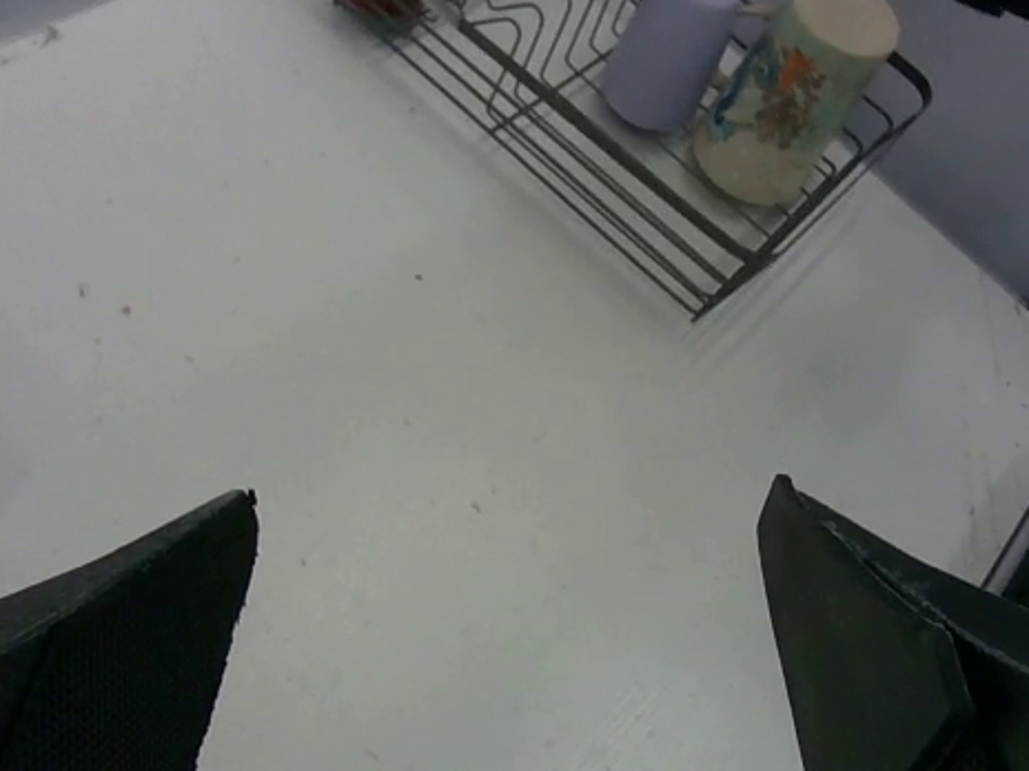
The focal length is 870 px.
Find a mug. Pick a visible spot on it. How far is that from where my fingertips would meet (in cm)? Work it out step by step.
Where the fingertips would meet: at (505, 539), depth ≈ 14.8 cm
Mug: at (817, 56), depth ≈ 52.7 cm
Ahead = object depth − fingertip depth = 52.7 − 14.8 = 37.9 cm
Right of the fingertips ≈ 17.0 cm
Down from the fingertips ≈ -23.3 cm
Straight-line distance = √(ahead² + right² + down²) = √(37.9² + 17.0² + (-23.3)²) = 47.6 cm
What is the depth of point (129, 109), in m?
0.554
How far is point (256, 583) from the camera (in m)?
0.454
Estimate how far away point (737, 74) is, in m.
0.591
